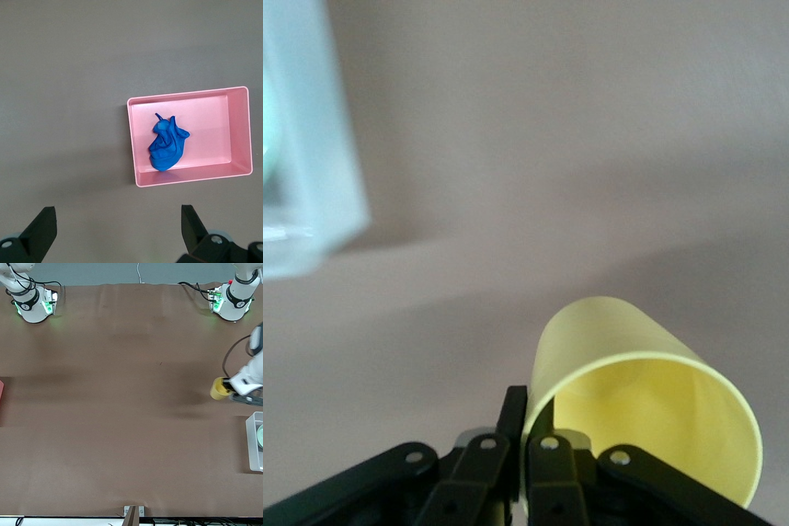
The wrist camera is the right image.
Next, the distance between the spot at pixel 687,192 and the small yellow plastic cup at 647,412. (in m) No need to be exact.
Approximately 0.17 metres.

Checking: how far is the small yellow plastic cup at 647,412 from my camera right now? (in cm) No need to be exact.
Approximately 20 centimetres.

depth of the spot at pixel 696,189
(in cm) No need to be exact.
Approximately 30 centimetres.

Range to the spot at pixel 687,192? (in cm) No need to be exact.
Approximately 30 centimetres.

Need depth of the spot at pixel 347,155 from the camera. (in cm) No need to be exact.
Approximately 30 centimetres.

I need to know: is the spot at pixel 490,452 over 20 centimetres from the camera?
Nope.

